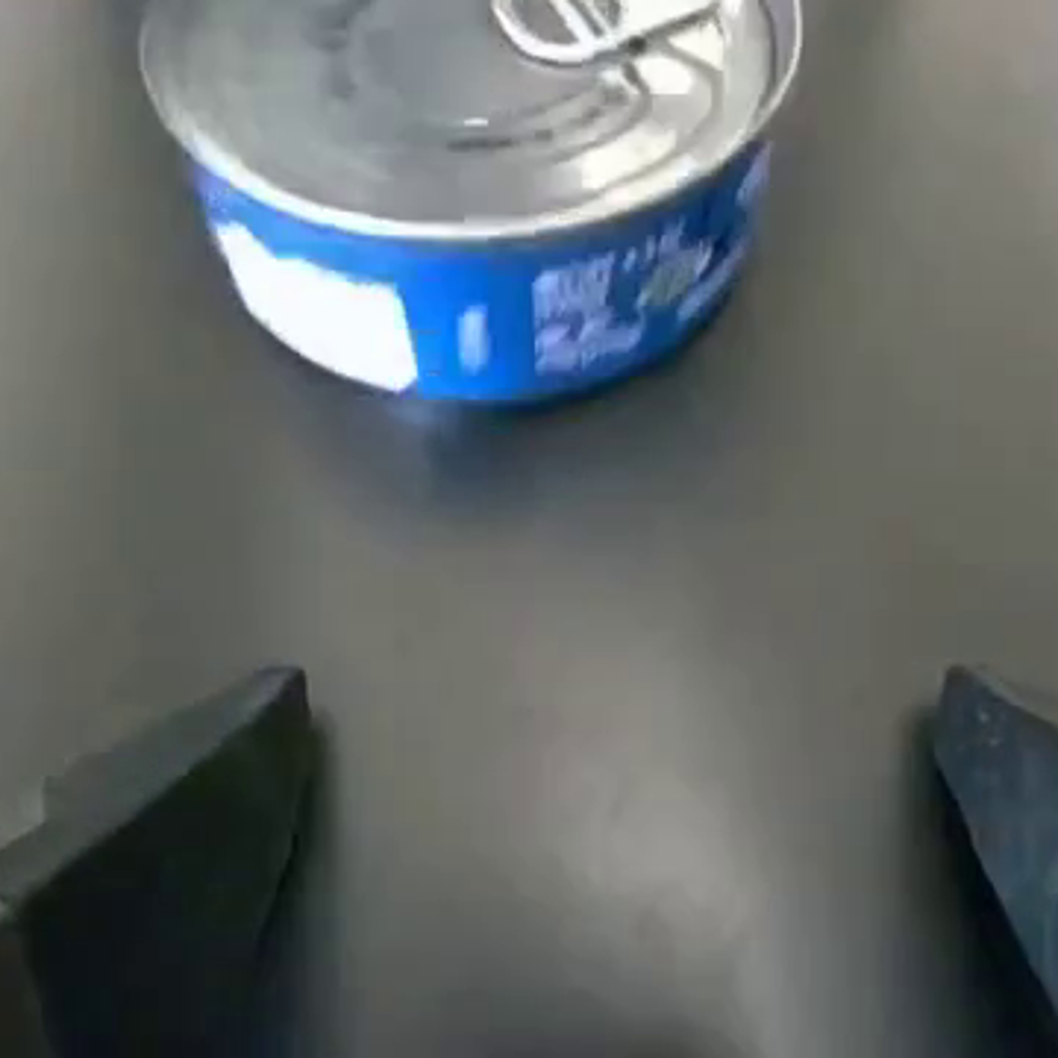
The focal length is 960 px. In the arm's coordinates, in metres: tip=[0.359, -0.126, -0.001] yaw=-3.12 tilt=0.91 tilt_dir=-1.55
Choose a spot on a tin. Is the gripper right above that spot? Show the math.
Tin: at (480, 166)
Going straight down, the gripper lands at: (629, 715)
Gap right in the picture ≈ -0.017 m
Gap up in the picture ≈ 0.054 m
Picture right, in the arm's axes = (cos(yaw), sin(yaw)) = (cos(-3.12), sin(-3.12)) = (-1.000, -0.022)
Picture up, in the arm's axes = (-sin(yaw), cos(yaw)) = (0.022, -1.000)
Move = gap right × picture right + gap up × picture up = -0.017 × (-1.000, -0.022) + 0.054 × (0.022, -1.000) = (0.018, -0.054) m
New position = tip + move = (0.359, -0.126) + (0.018, -0.054) = (0.377, -0.180) m
Length of the move = √(0.018² + (-0.054)²) = 0.057 m
Lined up (within 0.02 m)? 0.057 ≥ 0.02, so no
